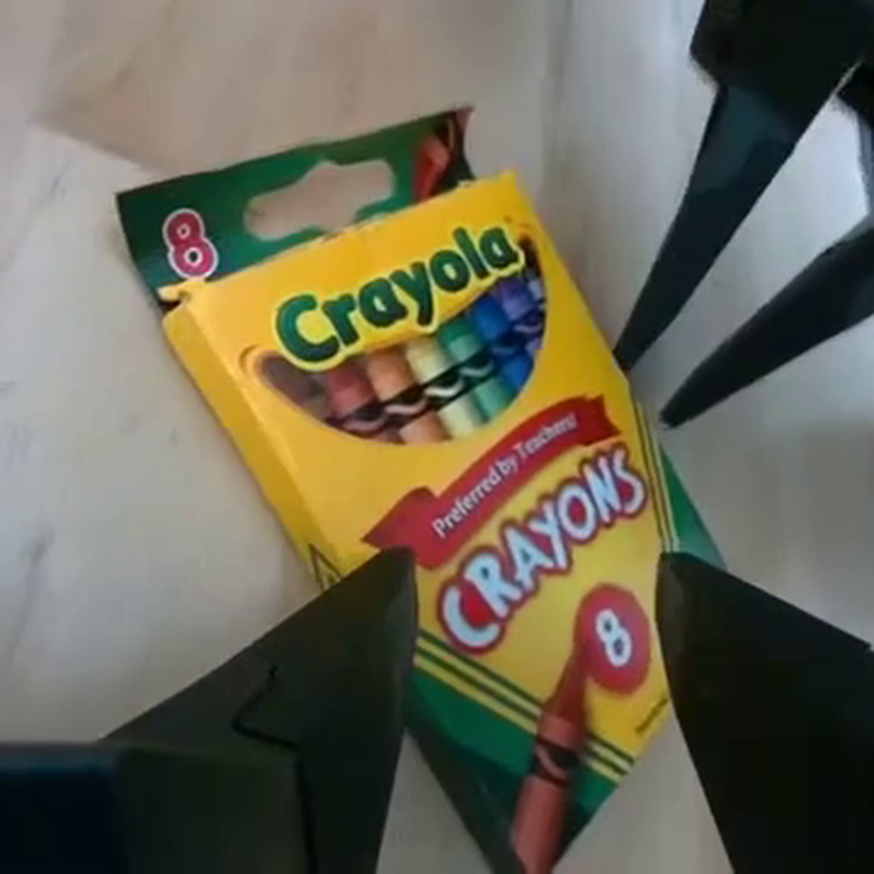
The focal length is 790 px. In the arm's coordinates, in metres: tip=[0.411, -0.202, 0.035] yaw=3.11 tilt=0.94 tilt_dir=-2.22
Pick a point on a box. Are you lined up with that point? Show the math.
Box: pixel (452, 462)
Where the gripper would land, going straight down: (475, 596)
Gap right in the picture: about -0.006 m
Gap up in the picture: about 0.021 m
Picture right, in the arm's axes = (cos(yaw), sin(yaw)) = (cos(3.11), sin(3.11)) = (-1.000, 0.032)
Picture up, in the arm's axes = (-sin(yaw), cos(yaw)) = (-0.032, -1.000)
Move = gap right * picture right + gap up * picture up = -0.006 * (-1.000, 0.032) + 0.021 * (-0.032, -1.000) = (0.005, -0.021) m
New position = tip + move = (0.411, -0.202) + (0.005, -0.021) = (0.416, -0.223) m
Distance to move = sqrt(0.005^2 + (-0.021)^2) = 0.022 m
Lined up (within 0.02 m)? 0.022 >= 0.02, so no
